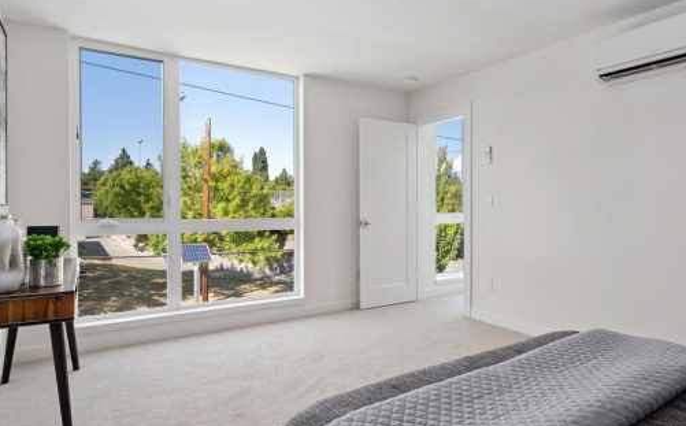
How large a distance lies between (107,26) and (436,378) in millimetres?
3385

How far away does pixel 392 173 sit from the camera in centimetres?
510

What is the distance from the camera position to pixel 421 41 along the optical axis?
11.9 feet

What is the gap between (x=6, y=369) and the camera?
9.43 ft

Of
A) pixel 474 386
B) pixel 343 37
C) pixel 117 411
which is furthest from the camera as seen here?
pixel 343 37

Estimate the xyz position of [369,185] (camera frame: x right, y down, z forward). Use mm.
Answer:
(287, -301, 4927)

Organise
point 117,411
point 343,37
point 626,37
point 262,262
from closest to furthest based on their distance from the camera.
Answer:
point 117,411
point 626,37
point 343,37
point 262,262

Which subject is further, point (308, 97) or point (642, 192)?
point (308, 97)

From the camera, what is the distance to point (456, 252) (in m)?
6.53

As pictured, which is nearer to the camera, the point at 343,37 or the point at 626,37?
the point at 626,37

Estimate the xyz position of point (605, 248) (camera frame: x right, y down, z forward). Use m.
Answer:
(1.95, 0.26, 3.31)

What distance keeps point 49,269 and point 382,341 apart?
2.41 meters

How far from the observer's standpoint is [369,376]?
117 inches

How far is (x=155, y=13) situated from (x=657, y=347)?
338cm

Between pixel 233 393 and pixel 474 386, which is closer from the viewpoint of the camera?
pixel 474 386

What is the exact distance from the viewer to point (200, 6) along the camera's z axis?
9.83ft

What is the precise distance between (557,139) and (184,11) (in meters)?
2.99

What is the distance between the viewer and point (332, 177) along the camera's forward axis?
15.7 ft

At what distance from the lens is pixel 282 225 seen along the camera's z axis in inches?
180

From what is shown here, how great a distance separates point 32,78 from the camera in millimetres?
3335

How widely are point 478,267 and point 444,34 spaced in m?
2.19

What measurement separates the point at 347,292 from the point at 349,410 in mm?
3724

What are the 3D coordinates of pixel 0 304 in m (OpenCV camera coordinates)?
(-1.45, 0.39, 1.96)
